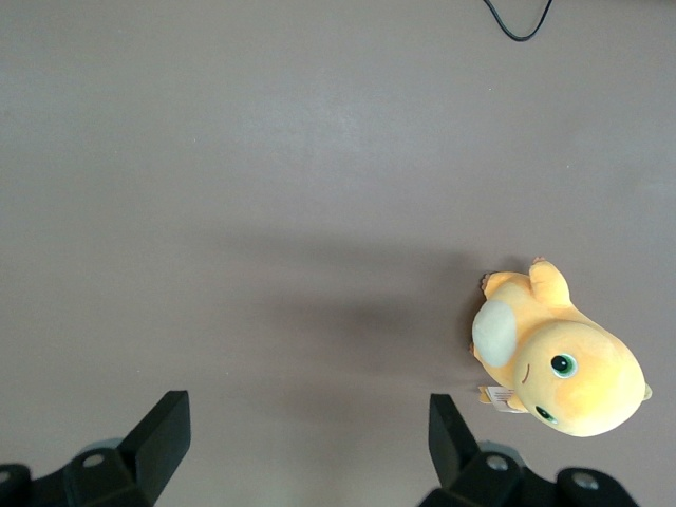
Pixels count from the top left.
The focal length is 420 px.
(1) What margin of depth does pixel column 261, row 402 have over pixel column 244, row 69? (Unit: meters) Round it.
Solution: Around 0.09 m deeper.
(2) I want to know how far pixel column 245, row 138 is from the camera. (Unit: meters) Round it.
Solution: About 0.55 m.
(3) Measure the straight-line distance from pixel column 500, row 267 to pixel column 413, row 242. (Unit: meters) Round it.
Solution: ~0.13 m
(4) What is the distance between the camera and pixel column 267, row 209? (Unit: meters) Round it.
Solution: About 0.57 m from the camera.
(5) Distance of pixel column 413, row 242 from the lens? (Unit: meters) Round it.
Solution: About 0.58 m.
(6) Kindly provide the distance between pixel column 244, row 69 and pixel column 245, row 138. (Unit: meters) Round it.
Solution: roughly 0.09 m
(7) Pixel column 500, row 267 is how far from the camera? (Unit: meters) Round it.
Solution: Approximately 0.58 m.
(8) What's the range from the camera to pixel column 404, row 265? (Unit: meters) Round it.
Solution: That's 0.58 m.
